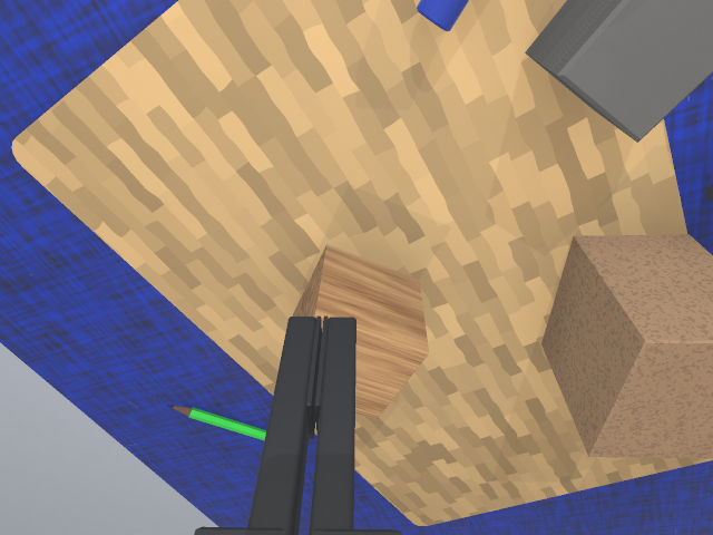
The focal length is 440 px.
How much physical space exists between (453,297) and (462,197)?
70mm

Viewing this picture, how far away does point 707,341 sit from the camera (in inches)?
7.16

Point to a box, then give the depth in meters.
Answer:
(636,344), 0.189 meters

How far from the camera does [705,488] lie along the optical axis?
0.408 meters

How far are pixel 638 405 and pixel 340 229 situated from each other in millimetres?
173

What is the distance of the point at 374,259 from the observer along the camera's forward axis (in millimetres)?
265

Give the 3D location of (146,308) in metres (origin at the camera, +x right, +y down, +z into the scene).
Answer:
(-0.143, 0.028, 0.299)

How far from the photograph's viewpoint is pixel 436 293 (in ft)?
0.915

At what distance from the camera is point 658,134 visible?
8.47 inches

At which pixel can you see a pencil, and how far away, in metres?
(221, 421), 0.363 metres

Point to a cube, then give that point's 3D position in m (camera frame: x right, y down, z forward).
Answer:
[379, 321], at (0.012, 0.028, 0.225)

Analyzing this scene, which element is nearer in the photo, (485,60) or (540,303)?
(485,60)

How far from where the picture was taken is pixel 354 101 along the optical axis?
211 mm

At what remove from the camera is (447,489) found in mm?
420

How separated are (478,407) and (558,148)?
0.690 feet

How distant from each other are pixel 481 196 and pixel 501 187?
0.011m

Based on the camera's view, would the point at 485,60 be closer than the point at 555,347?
Yes

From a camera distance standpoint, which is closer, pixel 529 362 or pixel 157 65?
pixel 157 65

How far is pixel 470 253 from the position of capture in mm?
260

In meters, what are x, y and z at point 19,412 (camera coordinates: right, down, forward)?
(-1.351, 0.583, 1.758)
